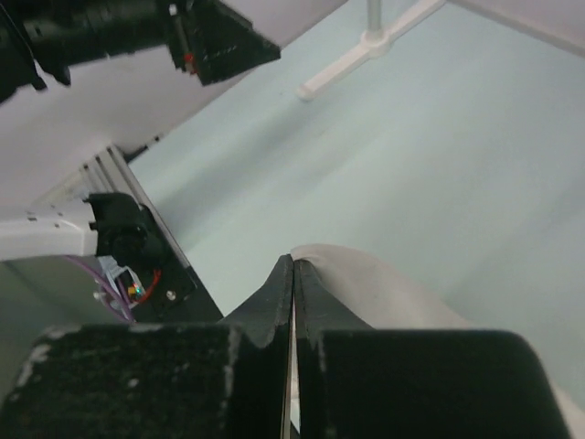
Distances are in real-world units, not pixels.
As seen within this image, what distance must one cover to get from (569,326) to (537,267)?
0.247ft

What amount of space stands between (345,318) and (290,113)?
63.0cm

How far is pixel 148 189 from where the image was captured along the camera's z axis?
0.677m

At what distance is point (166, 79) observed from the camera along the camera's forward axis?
733 mm

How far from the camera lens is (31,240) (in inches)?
16.64

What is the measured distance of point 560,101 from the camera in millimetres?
545

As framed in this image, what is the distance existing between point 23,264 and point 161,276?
32.0 cm

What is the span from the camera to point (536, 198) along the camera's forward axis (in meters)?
0.488

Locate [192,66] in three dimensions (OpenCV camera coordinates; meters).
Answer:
(-0.095, -0.141, 0.322)

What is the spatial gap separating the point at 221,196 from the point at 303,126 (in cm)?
19.3

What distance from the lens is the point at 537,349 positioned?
41.1cm

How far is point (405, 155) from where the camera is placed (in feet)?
1.869

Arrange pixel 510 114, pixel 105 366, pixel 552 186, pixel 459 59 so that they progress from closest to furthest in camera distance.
pixel 105 366 < pixel 552 186 < pixel 510 114 < pixel 459 59

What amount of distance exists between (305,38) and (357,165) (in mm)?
353

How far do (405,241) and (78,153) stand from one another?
663 millimetres

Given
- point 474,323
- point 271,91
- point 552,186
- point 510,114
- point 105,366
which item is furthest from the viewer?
point 271,91

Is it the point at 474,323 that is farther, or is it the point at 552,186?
the point at 552,186

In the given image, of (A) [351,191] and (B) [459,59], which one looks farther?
(B) [459,59]

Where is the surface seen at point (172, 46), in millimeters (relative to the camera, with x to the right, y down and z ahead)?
(-112, -158, 320)

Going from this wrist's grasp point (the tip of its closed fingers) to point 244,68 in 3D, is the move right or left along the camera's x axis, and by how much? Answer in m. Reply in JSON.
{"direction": "left", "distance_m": 0.049}

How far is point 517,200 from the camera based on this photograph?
0.493 m

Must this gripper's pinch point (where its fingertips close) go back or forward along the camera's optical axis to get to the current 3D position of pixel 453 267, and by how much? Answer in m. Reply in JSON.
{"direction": "forward", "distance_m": 0.326}

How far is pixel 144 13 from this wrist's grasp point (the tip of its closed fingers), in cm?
27.9

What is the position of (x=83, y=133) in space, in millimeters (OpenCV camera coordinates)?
(-425, -177, 707)

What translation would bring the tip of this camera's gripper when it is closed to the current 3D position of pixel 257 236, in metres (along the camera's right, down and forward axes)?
(-0.061, 0.007, 0.422)

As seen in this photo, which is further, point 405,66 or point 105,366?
point 405,66

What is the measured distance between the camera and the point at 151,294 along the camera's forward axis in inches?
22.21
